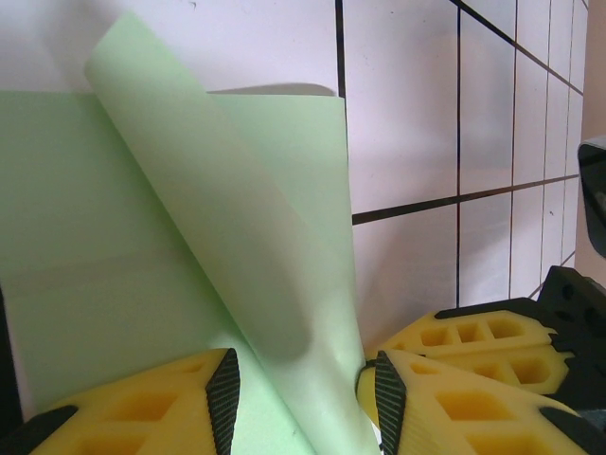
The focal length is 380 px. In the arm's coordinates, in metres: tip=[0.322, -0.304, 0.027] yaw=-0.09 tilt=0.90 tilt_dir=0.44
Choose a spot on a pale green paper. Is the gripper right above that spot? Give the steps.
Pale green paper: at (280, 277)
Going straight down, the gripper lands at: (258, 347)
Error right in the image ≈ 0.006 m
Error up in the image ≈ 0.020 m
Image right, in the arm's axes = (cos(yaw), sin(yaw)) = (cos(-0.09), sin(-0.09)) = (0.996, -0.090)
Image up, in the arm's axes = (-sin(yaw), cos(yaw)) = (0.090, 0.996)
Move = error right × image right + error up × image up = 0.006 × (0.996, -0.090) + 0.020 × (0.090, 0.996) = (0.008, 0.019) m
Goal = tip + move = (0.322, -0.304) + (0.008, 0.019) = (0.330, -0.285) m
Distance to move = √(0.008² + 0.019²) = 0.021 m
Lined up (within 0.02 m)? 0.021 ≥ 0.02, so no
